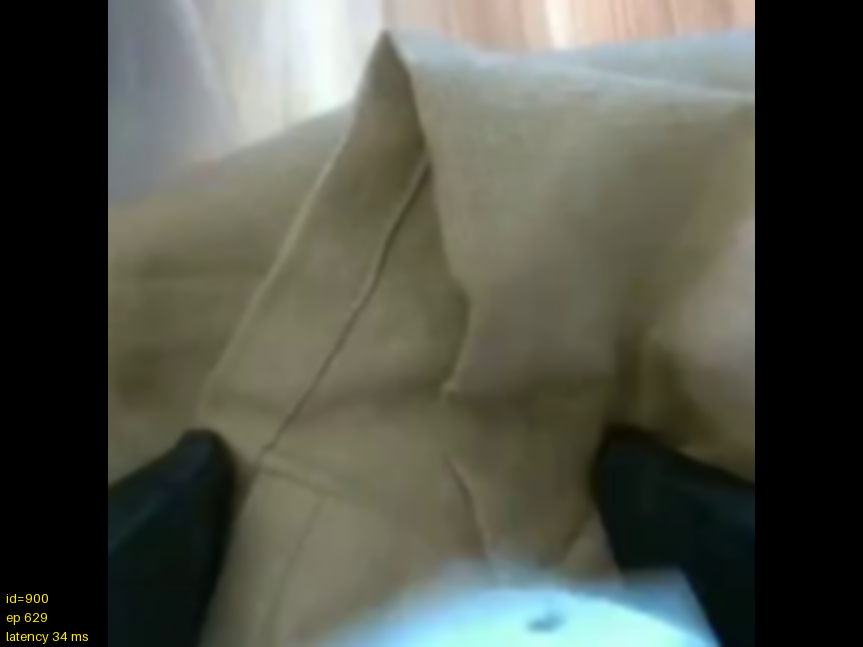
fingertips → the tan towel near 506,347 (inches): 1.1
